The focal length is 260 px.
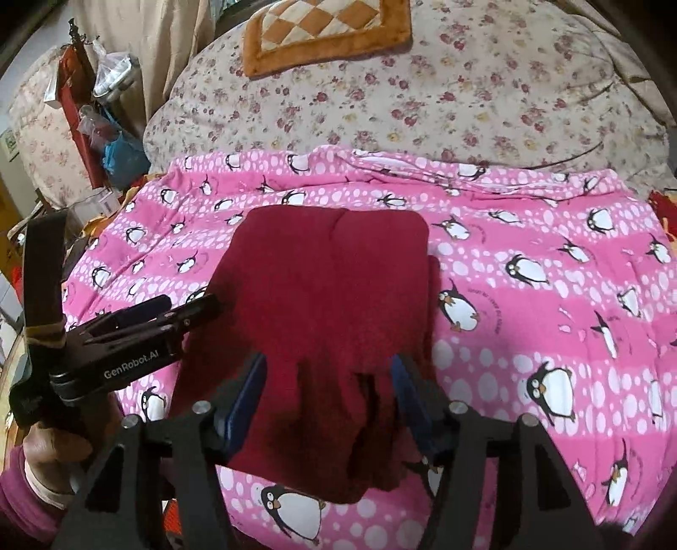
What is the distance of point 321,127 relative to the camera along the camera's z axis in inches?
17.78

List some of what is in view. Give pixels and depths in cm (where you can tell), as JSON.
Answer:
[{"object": "pink penguin sheet", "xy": [528, 236], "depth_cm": 26.3}, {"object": "dark red garment", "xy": [334, 275], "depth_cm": 19.1}, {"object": "brown checked cushion", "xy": [330, 30]}]

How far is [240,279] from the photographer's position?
21.7cm

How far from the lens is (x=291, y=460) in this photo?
115 millimetres

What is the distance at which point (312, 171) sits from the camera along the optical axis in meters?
0.46

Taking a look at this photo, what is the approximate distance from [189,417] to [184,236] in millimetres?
476

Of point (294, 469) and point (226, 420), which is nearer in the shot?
point (226, 420)

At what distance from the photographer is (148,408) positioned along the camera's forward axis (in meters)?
0.22

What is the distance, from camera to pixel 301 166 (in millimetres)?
454

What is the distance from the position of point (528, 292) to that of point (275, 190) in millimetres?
497

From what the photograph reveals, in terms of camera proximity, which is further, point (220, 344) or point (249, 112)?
point (249, 112)

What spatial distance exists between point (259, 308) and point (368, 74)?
0.51 m

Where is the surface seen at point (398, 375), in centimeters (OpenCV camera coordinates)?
(2.9, 3.5, 9.9)

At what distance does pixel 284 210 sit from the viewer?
26.8 cm

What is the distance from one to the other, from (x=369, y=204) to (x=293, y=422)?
0.35m

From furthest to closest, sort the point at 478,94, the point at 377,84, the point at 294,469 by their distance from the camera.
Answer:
the point at 377,84, the point at 478,94, the point at 294,469

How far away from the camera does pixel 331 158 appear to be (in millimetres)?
432

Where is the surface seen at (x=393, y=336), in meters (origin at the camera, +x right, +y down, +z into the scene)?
(0.039, 0.028, 0.148)
